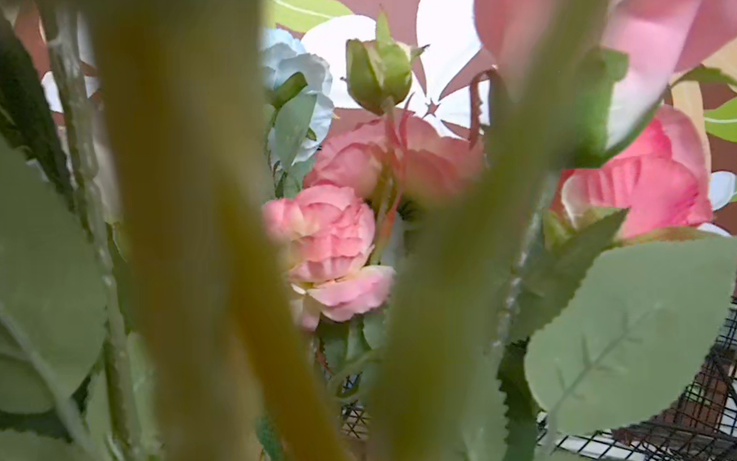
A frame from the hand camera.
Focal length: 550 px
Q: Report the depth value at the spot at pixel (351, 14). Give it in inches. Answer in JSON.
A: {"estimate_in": 17.7}
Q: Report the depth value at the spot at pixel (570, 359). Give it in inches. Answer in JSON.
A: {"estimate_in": 5.1}
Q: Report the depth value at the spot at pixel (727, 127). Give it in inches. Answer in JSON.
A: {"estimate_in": 22.5}
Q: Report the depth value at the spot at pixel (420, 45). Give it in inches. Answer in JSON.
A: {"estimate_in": 18.5}
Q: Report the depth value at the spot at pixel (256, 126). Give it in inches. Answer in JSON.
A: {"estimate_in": 2.8}
